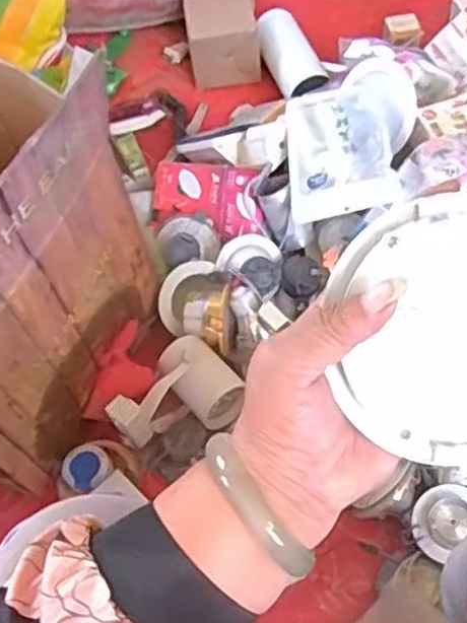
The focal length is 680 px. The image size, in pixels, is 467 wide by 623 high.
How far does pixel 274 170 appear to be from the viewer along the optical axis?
96.9cm

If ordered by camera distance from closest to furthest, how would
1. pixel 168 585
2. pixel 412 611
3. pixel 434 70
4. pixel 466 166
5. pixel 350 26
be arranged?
pixel 168 585 < pixel 412 611 < pixel 466 166 < pixel 434 70 < pixel 350 26

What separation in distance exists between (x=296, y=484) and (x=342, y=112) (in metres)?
0.76

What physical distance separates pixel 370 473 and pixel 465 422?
4.7cm

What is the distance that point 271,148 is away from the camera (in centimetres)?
97.8

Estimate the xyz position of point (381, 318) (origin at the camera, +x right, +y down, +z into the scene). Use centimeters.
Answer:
(5.8, 0.3, 26.4)

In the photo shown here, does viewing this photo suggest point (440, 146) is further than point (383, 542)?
Yes

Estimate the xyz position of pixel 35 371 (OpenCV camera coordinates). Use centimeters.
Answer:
(-19.5, 6.1, 69.3)

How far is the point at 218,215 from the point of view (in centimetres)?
97.4

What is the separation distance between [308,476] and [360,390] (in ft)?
0.14

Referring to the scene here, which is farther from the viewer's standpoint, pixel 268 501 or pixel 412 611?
pixel 412 611

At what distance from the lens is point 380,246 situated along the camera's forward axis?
28.2 centimetres

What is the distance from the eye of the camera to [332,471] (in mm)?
291

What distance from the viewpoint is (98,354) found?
2.618 ft

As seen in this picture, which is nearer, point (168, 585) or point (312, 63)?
point (168, 585)

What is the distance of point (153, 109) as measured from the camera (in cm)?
113.0

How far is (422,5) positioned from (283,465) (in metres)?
1.22

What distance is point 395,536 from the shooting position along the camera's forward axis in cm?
77.9

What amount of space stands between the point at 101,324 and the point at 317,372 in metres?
0.54

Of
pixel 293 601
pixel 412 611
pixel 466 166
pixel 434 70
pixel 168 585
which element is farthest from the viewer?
pixel 434 70

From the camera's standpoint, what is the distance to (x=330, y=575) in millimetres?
780

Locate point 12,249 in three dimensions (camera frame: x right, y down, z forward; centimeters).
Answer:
(-17.6, -4.9, 57.1)

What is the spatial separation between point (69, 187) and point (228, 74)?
64.6 cm
